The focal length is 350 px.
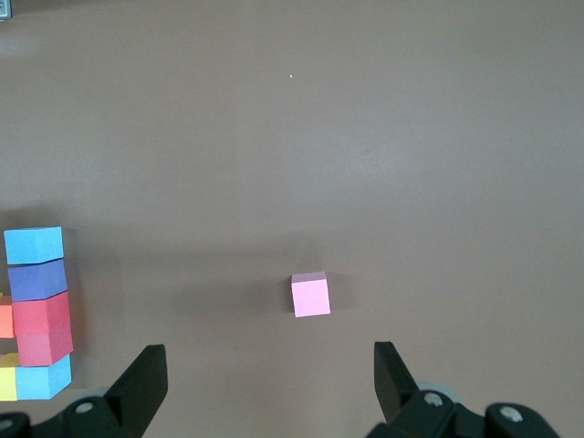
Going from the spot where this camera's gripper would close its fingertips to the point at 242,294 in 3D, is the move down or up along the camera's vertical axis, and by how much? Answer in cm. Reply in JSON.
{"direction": "down", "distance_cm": 7.9}

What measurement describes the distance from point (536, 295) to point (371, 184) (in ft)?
1.196

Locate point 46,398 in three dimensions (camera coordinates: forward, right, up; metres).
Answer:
(0.629, -0.446, -0.320)

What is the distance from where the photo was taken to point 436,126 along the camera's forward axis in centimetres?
62.4

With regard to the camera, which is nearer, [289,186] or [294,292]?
[294,292]

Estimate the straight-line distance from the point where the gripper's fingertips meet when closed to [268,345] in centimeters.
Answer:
53.8

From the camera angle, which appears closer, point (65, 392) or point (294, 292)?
point (294, 292)

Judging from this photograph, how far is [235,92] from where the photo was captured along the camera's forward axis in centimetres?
63.3

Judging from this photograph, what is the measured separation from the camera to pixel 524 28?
0.604 metres

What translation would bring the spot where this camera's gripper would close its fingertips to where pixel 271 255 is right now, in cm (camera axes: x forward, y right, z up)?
(49.2, -3.1, -0.6)

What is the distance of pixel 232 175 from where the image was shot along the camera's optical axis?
0.646 metres

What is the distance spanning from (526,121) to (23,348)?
0.976 meters

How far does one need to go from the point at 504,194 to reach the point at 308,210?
0.352 meters

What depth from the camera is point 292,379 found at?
0.674 meters

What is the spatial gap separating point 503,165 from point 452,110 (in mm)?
134

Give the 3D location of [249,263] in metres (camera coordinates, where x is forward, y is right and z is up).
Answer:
(0.658, -0.083, -0.080)

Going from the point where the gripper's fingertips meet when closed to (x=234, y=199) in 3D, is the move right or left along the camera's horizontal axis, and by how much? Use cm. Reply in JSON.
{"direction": "left", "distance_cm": 10.0}

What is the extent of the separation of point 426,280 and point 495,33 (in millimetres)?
450

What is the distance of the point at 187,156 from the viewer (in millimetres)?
646

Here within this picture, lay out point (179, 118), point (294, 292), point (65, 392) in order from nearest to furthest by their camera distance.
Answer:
point (294, 292)
point (179, 118)
point (65, 392)

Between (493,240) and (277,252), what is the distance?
1.287ft

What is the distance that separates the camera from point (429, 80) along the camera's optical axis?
0.618m

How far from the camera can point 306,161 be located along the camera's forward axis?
25.14 inches

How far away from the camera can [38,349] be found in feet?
2.035

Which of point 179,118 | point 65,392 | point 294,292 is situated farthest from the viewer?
point 65,392

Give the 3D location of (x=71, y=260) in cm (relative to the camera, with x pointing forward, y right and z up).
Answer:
(67.2, -42.7, -7.7)

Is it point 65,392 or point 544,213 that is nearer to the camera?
point 544,213
